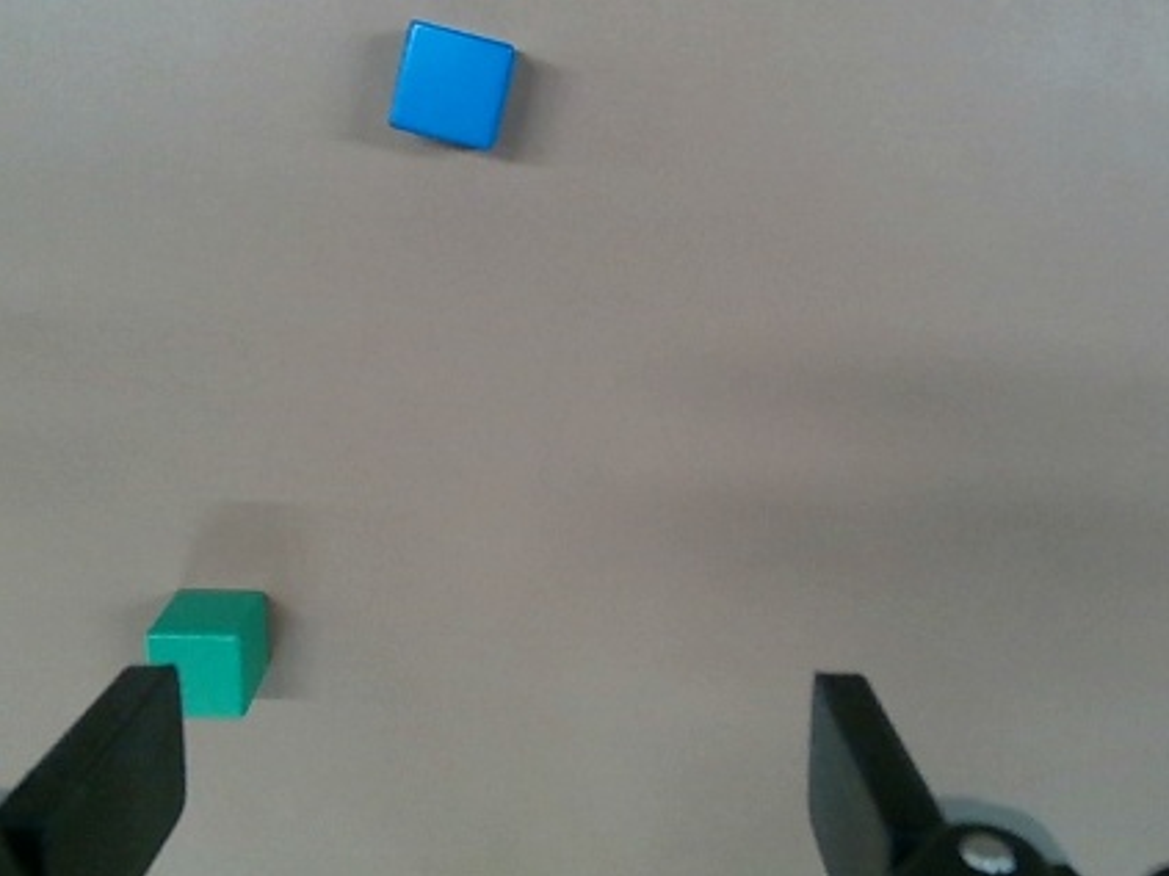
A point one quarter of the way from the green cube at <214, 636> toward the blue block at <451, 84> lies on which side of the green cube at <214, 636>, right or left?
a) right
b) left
a

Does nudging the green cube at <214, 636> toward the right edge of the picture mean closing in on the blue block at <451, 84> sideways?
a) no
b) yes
b

